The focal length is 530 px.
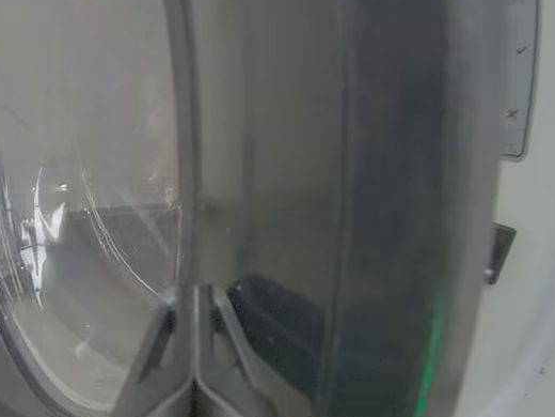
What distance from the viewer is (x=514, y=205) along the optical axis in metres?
0.201

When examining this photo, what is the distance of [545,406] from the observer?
0.624 feet

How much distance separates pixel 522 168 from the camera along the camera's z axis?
199mm

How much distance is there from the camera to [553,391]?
0.189 metres

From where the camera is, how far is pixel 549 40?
0.624 feet

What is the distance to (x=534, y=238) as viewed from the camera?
0.197 meters
